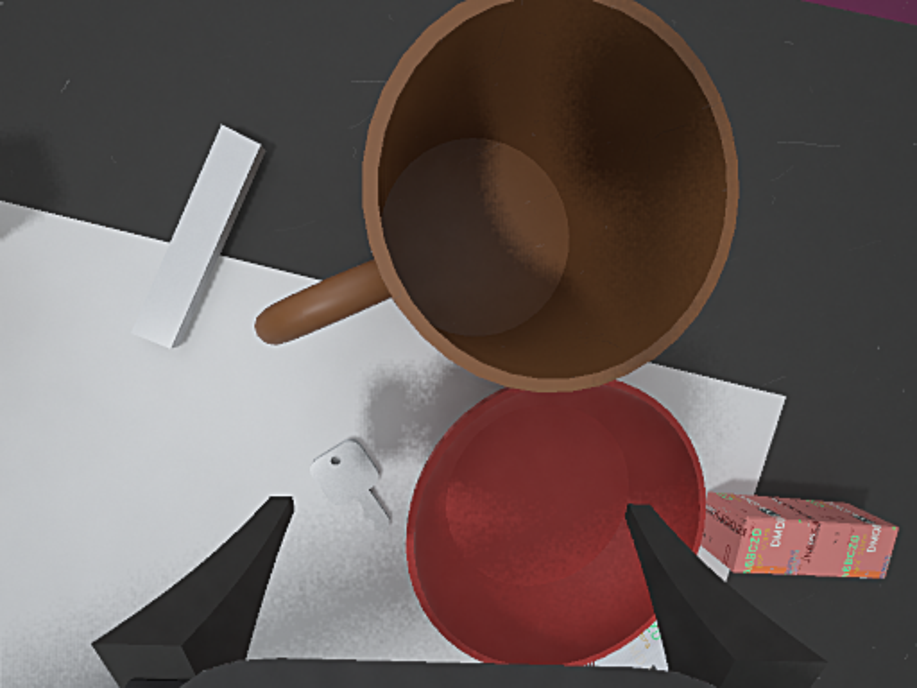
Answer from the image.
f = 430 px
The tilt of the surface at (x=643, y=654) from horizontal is 18°.
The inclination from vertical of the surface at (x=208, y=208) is 90°.
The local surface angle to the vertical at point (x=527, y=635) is 28°.
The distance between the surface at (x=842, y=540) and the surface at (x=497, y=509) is 163mm.
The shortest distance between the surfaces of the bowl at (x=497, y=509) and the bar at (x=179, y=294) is 101mm.
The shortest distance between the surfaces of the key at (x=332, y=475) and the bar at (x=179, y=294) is 67mm.
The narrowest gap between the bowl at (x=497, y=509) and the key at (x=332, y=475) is 17mm.
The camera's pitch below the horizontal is 77°.
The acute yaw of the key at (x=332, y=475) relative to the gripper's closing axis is 59°.
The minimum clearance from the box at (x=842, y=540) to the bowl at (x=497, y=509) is 29mm.
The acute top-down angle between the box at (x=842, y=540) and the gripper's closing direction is 8°.
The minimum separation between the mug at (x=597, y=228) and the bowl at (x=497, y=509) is 12mm.
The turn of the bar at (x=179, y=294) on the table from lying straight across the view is 64°.
